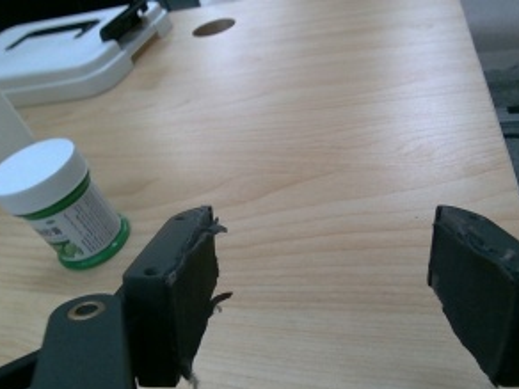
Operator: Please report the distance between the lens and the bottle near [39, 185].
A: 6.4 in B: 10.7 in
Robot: A
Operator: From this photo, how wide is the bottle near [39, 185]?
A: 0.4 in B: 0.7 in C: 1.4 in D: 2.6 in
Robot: C
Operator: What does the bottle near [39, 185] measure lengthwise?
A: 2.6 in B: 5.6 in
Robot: A
